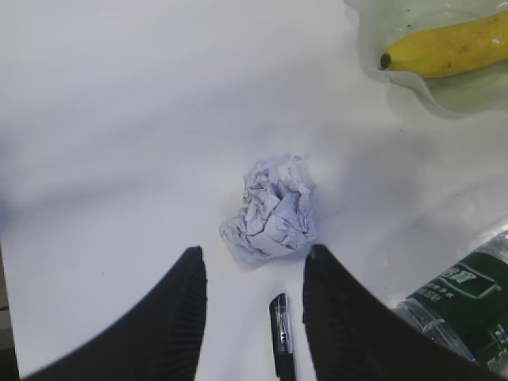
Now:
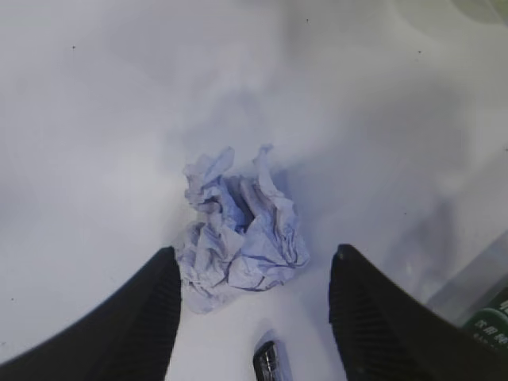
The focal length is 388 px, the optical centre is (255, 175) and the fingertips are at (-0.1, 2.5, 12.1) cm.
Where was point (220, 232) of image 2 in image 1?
[263, 200]
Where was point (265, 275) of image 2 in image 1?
[287, 233]
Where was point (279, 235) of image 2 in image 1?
[299, 212]
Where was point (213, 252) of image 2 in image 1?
[258, 210]
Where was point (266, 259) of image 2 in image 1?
[289, 222]
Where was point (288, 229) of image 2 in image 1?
[305, 210]
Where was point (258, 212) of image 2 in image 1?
[287, 193]
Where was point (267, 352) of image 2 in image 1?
[280, 299]
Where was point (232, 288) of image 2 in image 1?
[266, 237]
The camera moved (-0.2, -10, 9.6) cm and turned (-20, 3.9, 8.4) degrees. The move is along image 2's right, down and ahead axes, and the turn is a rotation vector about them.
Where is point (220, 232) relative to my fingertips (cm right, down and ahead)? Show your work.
Same point in image 1: (263, 200)
Lens distortion: small
Corrected for the turn = (263, 200) rotated by (20, -3.9, -8.4) degrees = (230, 62)
Shift in y = 62 - 232 = -170 px
Pixels from centre = 62 - 175 = -113 px
Depth = (focal length · move down - pixels from centre · move ahead) / shift = (388 · (-10) - (-113) · 9.6) / (-170) = (-3880 - (-1084.8)) / (-170) = -2795.2 / (-170) = 16.4 cm
Right of the camera = (x - centre x) · depth / focal length = (220 - 255) · 16.4 / 388 = -1.5 cm
Down from the camera = (y - centre y) · depth / focal length = (232 - 175) · 16.4 / 388 = 2.4 cm
Offset = (right, down, depth) - fingertips = (-1.5, 2.4, 16.4) - (-0.1, 2.5, 12.1) = (-1.4, -0.1, 4.3) cm
Between the fingers? no
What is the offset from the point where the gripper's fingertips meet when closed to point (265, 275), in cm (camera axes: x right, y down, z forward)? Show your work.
Same point in image 1: (287, 233)
Lens distortion: small
Corrected for the turn = (287, 233) rotated by (20, -3.9, -8.4) degrees = (259, 93)
Shift in y = 93 - 275 = -182 px
Pixels from centre = 93 - 175 = -82 px
Depth = (focal length · move down - pixels from centre · move ahead) / shift = (388 · (-10) - (-82) · 9.6) / (-182) = (-3880 - (-787.2)) / (-182) = -3092.8 / (-182) = 17.0 cm
Right of the camera = (x - centre x) · depth / focal length = (265 - 255) · 17.0 / 388 = 0.4 cm
Down from the camera = (y - centre y) · depth / focal length = (275 - 175) · 17.0 / 388 = 4.4 cm
Offset = (right, down, depth) - fingertips = (0.4, 4.4, 17.0) - (-0.1, 2.5, 12.1) = (0.5, 1.9, 4.9) cm
Between the fingers? no
